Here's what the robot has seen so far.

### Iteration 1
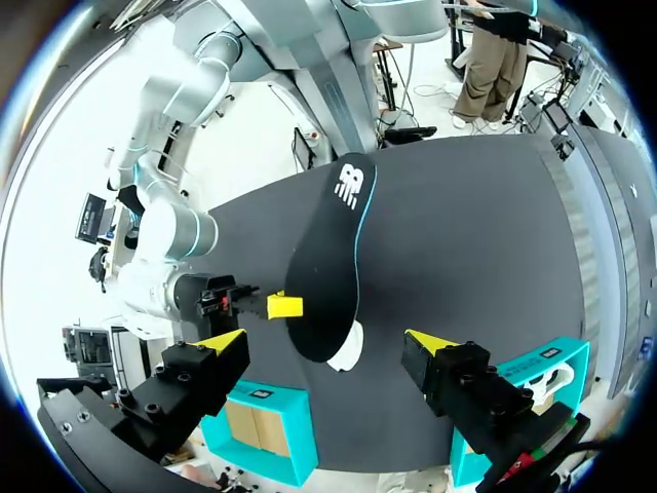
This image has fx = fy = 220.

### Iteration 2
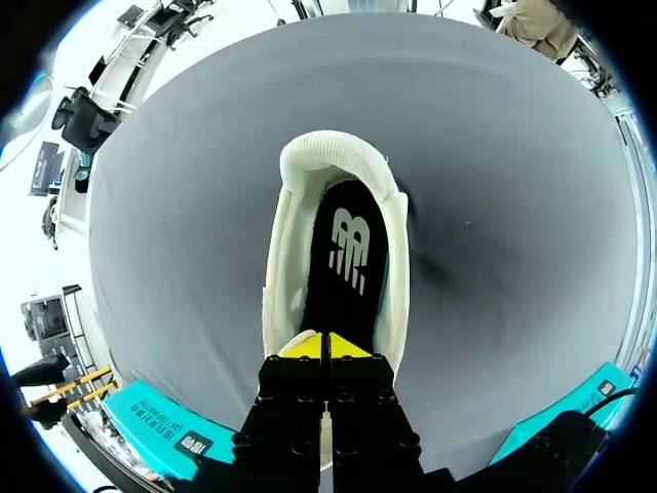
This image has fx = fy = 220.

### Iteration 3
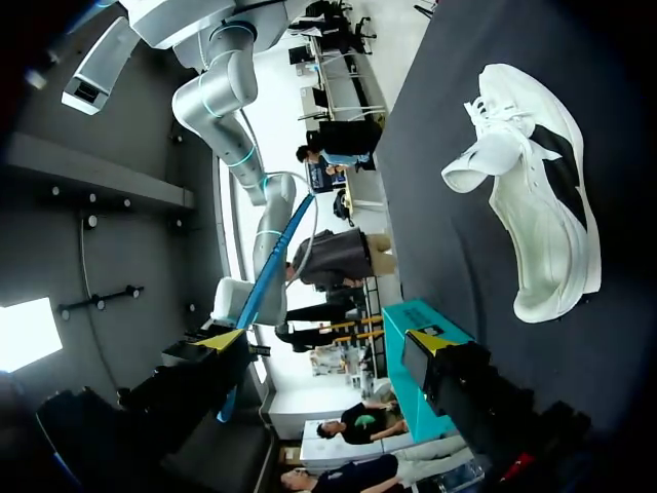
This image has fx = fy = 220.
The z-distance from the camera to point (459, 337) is 0.395 m.
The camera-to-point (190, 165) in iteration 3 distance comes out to 2.834 m.
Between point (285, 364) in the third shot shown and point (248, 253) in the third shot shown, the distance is 2.026 m.
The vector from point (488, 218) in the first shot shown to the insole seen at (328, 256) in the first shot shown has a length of 0.479 m.
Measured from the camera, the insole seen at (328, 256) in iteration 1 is 0.241 m away.
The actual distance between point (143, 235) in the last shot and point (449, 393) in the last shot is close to 3.055 m.
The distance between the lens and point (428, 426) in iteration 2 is 0.182 m.
